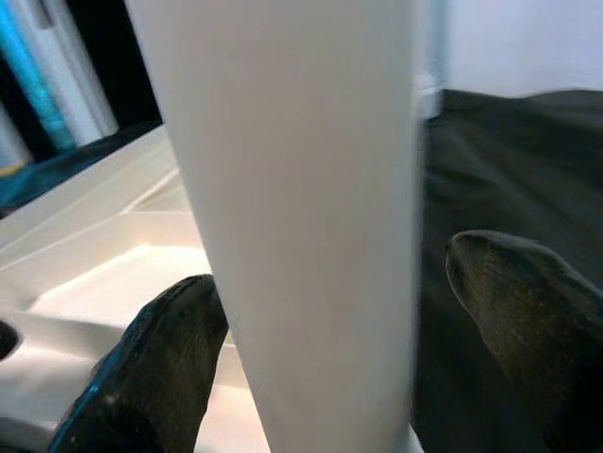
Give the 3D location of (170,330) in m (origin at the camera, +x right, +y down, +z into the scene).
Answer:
(-0.024, 0.020, 0.070)

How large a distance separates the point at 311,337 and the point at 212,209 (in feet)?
0.103

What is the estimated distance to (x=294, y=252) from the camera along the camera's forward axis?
6.3 centimetres

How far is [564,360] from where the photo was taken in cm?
6.1

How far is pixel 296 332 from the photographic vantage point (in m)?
0.073

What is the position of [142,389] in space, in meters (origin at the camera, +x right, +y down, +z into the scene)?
(-0.026, 0.027, 0.062)

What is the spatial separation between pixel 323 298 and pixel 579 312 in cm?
4.2

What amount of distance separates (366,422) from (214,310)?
4.4 cm

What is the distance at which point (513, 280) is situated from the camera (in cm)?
7.4

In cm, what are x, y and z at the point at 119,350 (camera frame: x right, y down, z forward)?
(-3.2, 2.2, 6.6)

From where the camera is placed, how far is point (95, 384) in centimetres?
6.0

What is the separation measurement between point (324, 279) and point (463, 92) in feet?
1.591

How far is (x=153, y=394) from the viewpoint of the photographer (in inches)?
2.51

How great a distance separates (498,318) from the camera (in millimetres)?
77

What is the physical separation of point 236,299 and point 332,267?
0.021 metres

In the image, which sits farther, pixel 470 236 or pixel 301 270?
pixel 470 236

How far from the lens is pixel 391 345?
0.081 meters

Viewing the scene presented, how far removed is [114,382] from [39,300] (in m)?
0.236

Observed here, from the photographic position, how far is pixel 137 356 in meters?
0.064

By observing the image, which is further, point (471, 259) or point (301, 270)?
point (471, 259)

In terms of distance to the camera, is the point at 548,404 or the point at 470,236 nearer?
the point at 548,404
